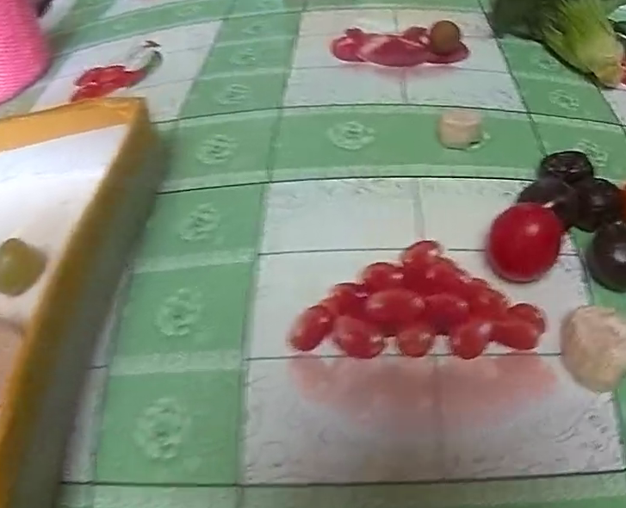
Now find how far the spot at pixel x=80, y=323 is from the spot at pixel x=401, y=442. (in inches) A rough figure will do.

5

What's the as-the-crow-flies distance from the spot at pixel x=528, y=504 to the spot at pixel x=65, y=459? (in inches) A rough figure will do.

7

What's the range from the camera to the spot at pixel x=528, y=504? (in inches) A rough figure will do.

6

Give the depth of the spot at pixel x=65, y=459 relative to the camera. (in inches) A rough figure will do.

7

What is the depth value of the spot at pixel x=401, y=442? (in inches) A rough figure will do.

6

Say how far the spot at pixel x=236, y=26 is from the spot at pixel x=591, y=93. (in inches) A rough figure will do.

10

